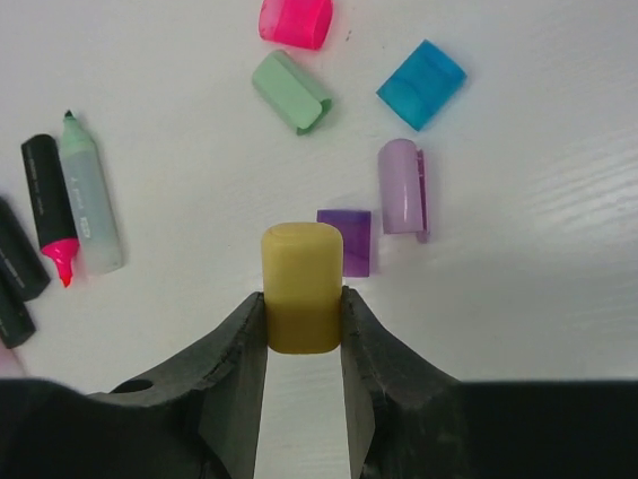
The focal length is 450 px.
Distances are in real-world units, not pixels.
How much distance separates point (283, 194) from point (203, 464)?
6.77 inches

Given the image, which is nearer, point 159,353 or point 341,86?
point 341,86

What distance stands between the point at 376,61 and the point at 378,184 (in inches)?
2.29

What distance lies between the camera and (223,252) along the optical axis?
24.1 centimetres

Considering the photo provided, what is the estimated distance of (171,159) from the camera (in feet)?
0.834

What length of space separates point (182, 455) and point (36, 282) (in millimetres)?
282

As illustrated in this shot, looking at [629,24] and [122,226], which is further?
[122,226]

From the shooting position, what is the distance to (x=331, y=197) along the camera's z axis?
218 millimetres

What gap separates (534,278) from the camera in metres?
0.184

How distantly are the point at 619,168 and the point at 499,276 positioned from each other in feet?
0.202

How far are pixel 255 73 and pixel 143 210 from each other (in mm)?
106

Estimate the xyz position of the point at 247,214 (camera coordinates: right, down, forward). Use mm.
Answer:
(-37, -13, 235)

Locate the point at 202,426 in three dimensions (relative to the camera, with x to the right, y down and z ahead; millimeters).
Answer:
(-17, 27, 63)

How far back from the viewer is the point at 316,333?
131mm

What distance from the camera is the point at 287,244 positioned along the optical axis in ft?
0.402

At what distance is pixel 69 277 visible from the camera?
10.75 inches

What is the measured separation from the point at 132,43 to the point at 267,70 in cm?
10.6

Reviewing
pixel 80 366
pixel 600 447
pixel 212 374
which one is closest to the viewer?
pixel 600 447

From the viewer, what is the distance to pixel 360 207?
212 mm

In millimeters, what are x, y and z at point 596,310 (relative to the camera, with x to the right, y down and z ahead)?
(111, 28, 176)

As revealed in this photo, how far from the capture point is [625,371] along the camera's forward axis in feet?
0.563

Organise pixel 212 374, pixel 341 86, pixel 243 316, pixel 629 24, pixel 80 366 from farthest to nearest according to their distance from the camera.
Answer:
pixel 80 366
pixel 341 86
pixel 629 24
pixel 243 316
pixel 212 374

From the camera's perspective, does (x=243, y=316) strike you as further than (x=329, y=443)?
No
